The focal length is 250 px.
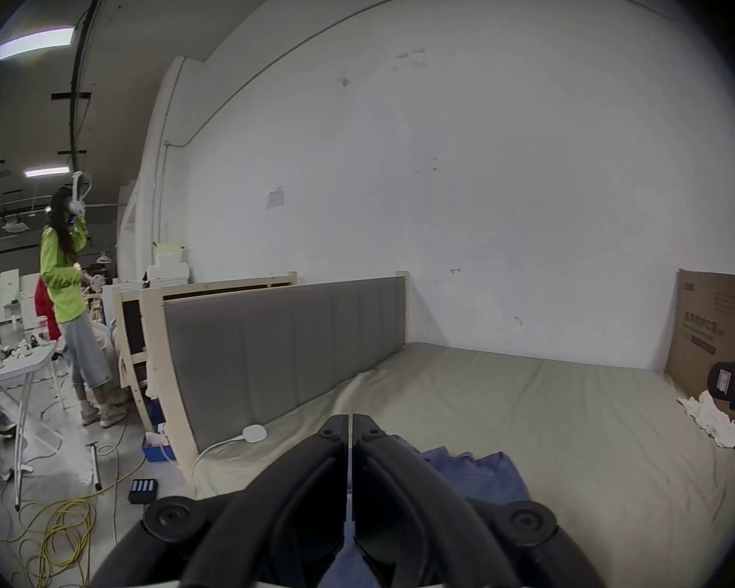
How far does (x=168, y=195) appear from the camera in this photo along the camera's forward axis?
3081 mm

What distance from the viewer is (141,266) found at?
2819 millimetres

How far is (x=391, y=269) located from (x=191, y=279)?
300.8 centimetres

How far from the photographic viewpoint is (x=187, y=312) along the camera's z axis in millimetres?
414

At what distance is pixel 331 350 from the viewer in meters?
0.796

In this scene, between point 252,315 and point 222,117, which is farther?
point 222,117

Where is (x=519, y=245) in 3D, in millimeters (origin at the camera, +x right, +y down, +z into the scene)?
(722, -237, 1050)

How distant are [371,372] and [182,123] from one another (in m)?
4.861

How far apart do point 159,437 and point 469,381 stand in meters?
1.482

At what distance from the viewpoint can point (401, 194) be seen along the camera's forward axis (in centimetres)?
134.0

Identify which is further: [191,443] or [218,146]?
[218,146]

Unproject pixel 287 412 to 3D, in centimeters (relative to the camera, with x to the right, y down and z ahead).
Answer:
(-22.6, 33.6, 63.5)

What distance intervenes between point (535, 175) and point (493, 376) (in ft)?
3.095

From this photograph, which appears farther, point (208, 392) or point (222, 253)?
point (222, 253)

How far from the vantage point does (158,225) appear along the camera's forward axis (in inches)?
118.20

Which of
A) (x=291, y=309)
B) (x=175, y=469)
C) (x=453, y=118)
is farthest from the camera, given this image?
(x=453, y=118)

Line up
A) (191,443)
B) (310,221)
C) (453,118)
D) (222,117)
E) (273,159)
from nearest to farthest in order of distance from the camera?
(191,443), (453,118), (310,221), (273,159), (222,117)

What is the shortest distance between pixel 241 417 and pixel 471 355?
99.3cm

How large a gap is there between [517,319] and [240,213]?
241.4cm

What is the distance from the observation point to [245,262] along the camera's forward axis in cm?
218.1

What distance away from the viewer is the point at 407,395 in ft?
2.469

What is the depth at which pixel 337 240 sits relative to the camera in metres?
1.600

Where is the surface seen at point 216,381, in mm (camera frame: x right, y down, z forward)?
(-329, 188, 463)
